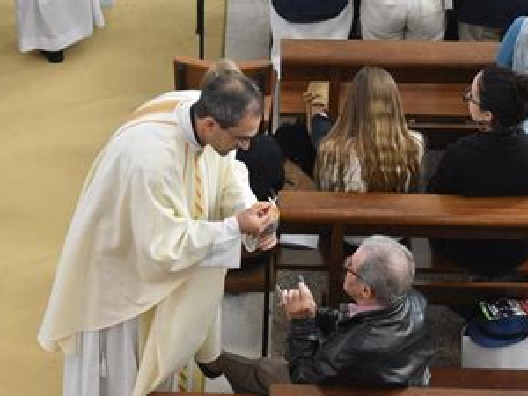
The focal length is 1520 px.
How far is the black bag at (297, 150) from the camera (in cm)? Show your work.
Opposite edges: (286, 122), (309, 176)
Physical span: about 26.7 cm
Span in the image = sqrt((309 - 286)^2 + (176 - 122)^2) = 59 px
Depth = focal length * physical span / span in the image = 1520 * 26.7 / 59 = 687.9 cm
